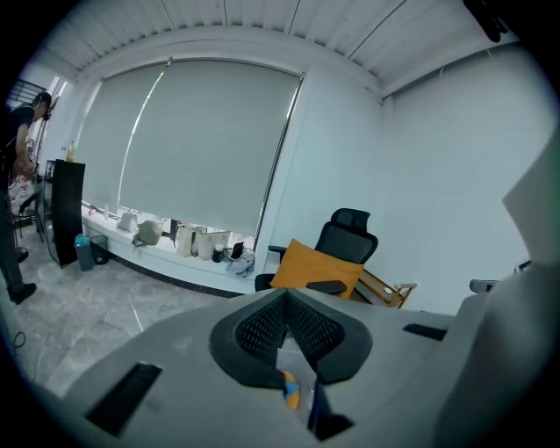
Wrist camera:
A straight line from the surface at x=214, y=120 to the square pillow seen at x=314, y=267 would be 153.8cm long.
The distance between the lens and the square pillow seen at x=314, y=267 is 78.0cm.
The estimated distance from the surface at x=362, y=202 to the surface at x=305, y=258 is 84.9cm.
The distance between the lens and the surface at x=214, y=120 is 101.7cm.
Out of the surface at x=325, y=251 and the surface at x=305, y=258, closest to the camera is the surface at x=305, y=258.
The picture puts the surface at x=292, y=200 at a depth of 109.2cm.
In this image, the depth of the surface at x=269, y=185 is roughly 123.7cm.
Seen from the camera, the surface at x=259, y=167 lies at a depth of 120.4cm.
